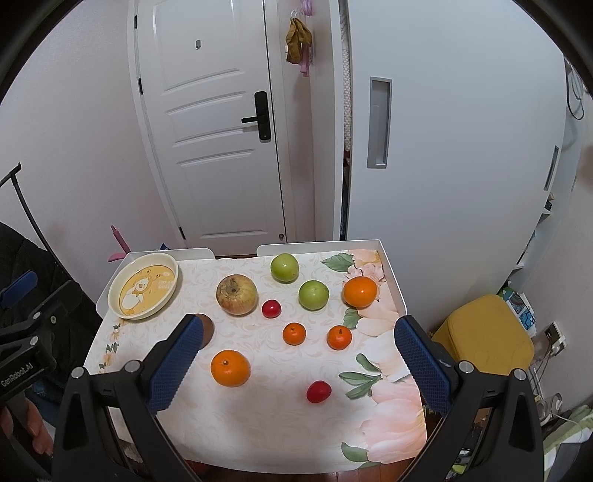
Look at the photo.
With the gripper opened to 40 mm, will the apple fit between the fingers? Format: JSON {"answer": false}
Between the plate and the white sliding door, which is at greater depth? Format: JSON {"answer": "plate"}
